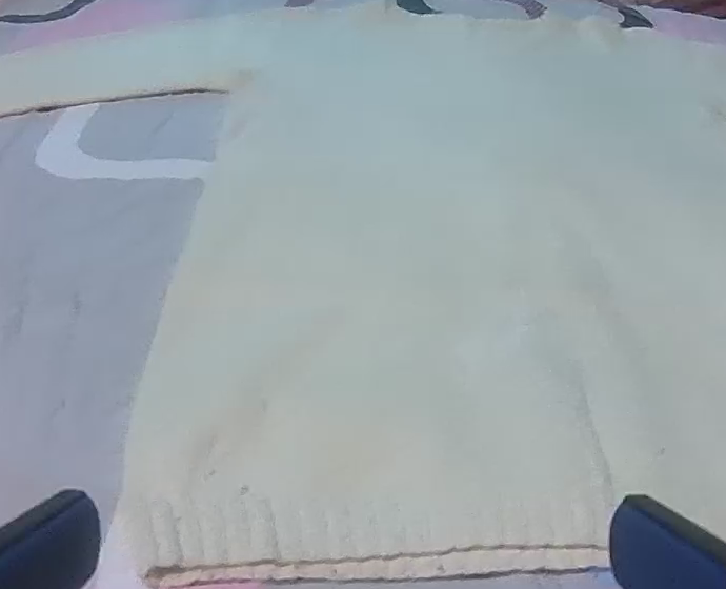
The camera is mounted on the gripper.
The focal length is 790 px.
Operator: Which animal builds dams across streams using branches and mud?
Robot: a beaver
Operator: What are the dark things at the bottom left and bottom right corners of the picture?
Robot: your gripper's fingers
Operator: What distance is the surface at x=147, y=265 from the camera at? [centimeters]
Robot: roughly 39.3 centimeters
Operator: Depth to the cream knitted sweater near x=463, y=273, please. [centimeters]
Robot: roughly 39.5 centimeters
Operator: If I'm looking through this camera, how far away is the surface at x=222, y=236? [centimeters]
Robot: roughly 41.4 centimeters
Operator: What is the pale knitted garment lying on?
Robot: a patterned grey and pink cloth
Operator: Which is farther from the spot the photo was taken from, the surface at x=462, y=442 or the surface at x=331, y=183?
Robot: the surface at x=331, y=183
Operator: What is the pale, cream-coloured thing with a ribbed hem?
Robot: a knitted sweater
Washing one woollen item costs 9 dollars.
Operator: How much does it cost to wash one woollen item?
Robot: 9 dollars
